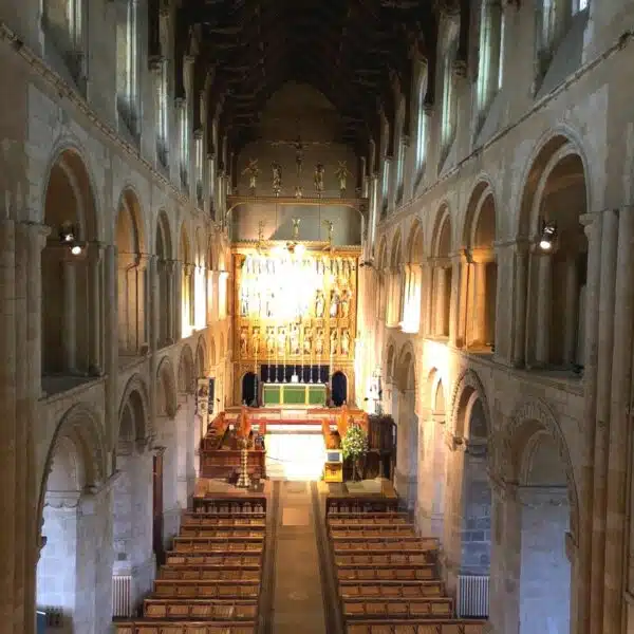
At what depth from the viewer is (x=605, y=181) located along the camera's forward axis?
9328mm

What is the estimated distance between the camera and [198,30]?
2322cm

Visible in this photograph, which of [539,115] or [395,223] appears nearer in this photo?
[539,115]

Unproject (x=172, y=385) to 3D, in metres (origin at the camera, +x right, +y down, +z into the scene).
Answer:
(-3.74, 1.77, 19.52)

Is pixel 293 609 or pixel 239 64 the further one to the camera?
pixel 239 64

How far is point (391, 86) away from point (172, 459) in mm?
15629

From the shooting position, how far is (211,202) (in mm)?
29953

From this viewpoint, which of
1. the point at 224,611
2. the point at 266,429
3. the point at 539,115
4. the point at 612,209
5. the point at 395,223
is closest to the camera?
the point at 612,209

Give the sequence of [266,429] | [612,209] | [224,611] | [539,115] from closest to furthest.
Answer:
[612,209]
[539,115]
[224,611]
[266,429]

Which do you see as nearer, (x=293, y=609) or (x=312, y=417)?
(x=293, y=609)

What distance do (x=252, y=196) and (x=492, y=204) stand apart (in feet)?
75.0

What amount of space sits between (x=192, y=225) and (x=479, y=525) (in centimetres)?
1294

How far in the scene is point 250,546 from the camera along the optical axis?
19.0 metres

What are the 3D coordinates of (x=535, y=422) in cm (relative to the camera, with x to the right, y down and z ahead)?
(357, 172, 1231)

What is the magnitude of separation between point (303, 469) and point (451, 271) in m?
13.0

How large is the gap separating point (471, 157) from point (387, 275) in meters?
12.4

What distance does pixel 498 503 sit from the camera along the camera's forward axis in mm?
13594

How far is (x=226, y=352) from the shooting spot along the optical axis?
117ft

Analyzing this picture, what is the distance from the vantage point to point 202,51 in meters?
24.3

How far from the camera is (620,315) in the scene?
29.0ft

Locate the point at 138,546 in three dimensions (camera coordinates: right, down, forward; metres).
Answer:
(-4.00, 5.17, 16.92)

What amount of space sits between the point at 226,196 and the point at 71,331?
77.6 feet

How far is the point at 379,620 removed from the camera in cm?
1412
